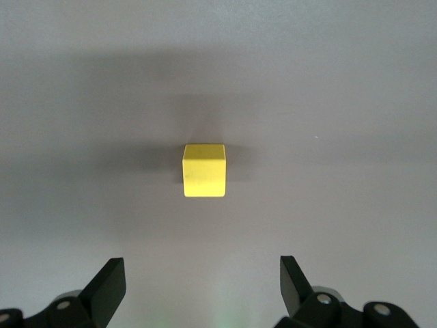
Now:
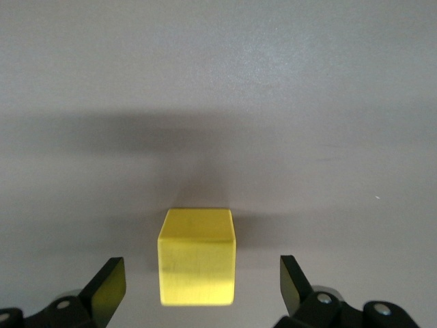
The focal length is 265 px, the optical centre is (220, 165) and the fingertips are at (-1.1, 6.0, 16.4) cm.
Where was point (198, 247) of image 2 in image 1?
[205, 165]
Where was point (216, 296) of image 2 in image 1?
[215, 192]
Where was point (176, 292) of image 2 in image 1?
[193, 189]
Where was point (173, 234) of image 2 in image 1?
[190, 157]
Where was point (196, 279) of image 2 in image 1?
[204, 182]
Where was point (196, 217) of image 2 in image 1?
[203, 148]
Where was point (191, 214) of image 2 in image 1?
[200, 147]
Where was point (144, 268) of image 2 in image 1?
[171, 181]
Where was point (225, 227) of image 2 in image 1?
[220, 154]
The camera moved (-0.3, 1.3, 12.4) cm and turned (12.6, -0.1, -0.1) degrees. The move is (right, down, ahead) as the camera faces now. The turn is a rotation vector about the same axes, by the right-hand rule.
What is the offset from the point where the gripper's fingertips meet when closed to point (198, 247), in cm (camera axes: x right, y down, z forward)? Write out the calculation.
Same point in image 1: (205, 165)
Lens distortion: small
Without the rotation = (205, 165) rotated by (-12.6, 0.1, 0.1) degrees = (205, 224)
Shift in y = 224 - 247 = -23 px
Pixels from centre = 224 - 165 = 59 px
Depth = (focal length * move down - pixels from centre * move ahead) / shift = (265 * 1.3 - 59 * 12.4) / (-23) = (344.5 - 731.6) / (-23) = -387.1 / (-23) = 16.8 cm
Right of the camera = (x - centre x) * depth / focal length = (198 - 220) * 16.8 / 265 = -1.4 cm
Down from the camera = (y - centre y) * depth / focal length = (247 - 165) * 16.8 / 265 = 5.2 cm
From the fingertips = (right, down, depth) - fingertips = (-1.4, 5.2, 16.8) - (-1.1, 6.0, 16.4) = (-0.3, -0.8, 0.4) cm
Is that point where the fingertips would close? maybe
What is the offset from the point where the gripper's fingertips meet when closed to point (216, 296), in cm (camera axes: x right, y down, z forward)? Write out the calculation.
Same point in image 1: (215, 192)
Lens distortion: small
Without the rotation = (215, 192) rotated by (-12.6, 0.1, 0.1) degrees = (215, 253)
Shift in y = 253 - 296 = -43 px
Pixels from centre = 253 - 165 = 88 px
Depth = (focal length * move down - pixels from centre * move ahead) / shift = (265 * 1.3 - 88 * 12.4) / (-43) = (344.5 - 1091.2) / (-43) = -746.7 / (-43) = 17.4 cm
Right of the camera ≈ -0.2 cm
Down from the camera ≈ 8.8 cm
From the fingertips = (right, down, depth) - fingertips = (-0.2, 8.8, 17.4) - (-1.1, 6.0, 16.4) = (0.9, 2.8, 1.0) cm
Is that point where the fingertips would close? no
